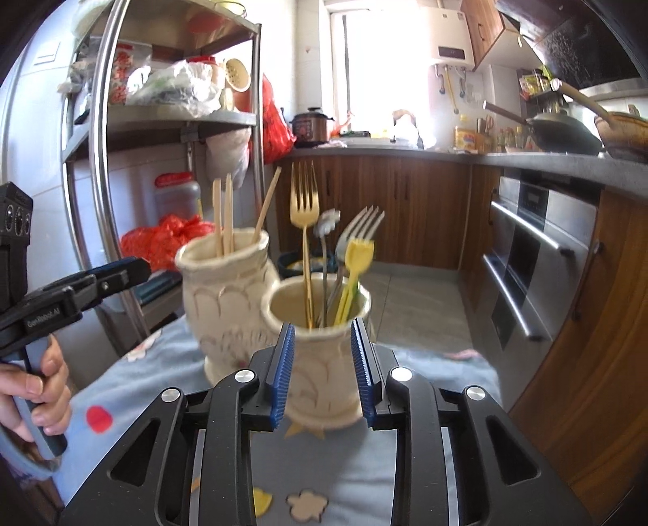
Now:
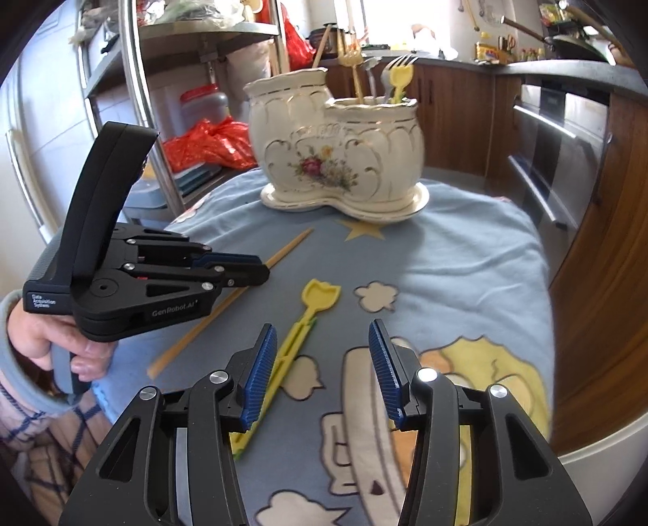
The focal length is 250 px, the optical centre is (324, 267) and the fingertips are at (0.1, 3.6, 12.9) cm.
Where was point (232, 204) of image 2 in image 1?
[178, 359]
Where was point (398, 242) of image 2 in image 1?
[338, 442]
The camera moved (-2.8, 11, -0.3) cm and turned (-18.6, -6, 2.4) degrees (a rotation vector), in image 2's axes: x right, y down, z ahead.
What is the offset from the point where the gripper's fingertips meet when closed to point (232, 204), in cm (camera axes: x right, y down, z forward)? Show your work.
Match in image 1: (178, 359)
Lens distortion: too large to triangulate
Estimated depth ≈ 29.9 cm
Right of the camera ≈ -11.8 cm
Down from the camera ≈ -8.1 cm
Offset = (right, down, depth) − fingertips = (-11.8, -8.1, 29.9) − (0.1, 3.6, 12.9) = (-11.9, -11.7, 17.0) cm
Between the fingers? no
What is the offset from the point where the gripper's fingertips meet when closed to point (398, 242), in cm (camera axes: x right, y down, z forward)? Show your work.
Match in image 1: (338, 442)
Lens distortion: too large to triangulate
Estimated depth ≈ 21.7 cm
Right of the camera ≈ 6.7 cm
Down from the camera ≈ -2.3 cm
Offset = (right, down, depth) − fingertips = (6.7, -2.3, 21.7) − (0.1, 3.6, 12.9) = (6.6, -5.9, 8.8) cm
Between the fingers? no
